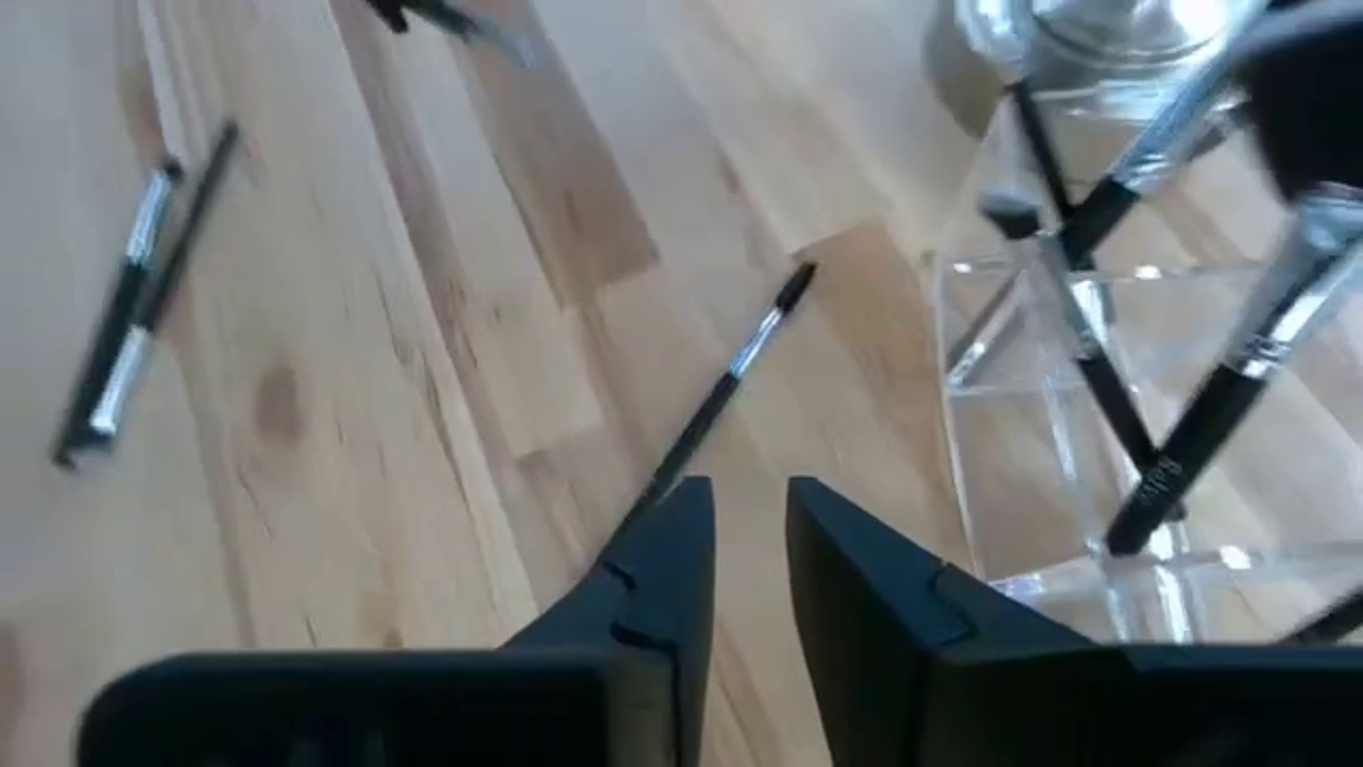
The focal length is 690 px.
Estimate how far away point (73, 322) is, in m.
0.270
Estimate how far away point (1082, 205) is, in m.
0.195
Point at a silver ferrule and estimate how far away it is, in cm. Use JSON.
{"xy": [107, 416], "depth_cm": 25.2}
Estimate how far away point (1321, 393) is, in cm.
22.9
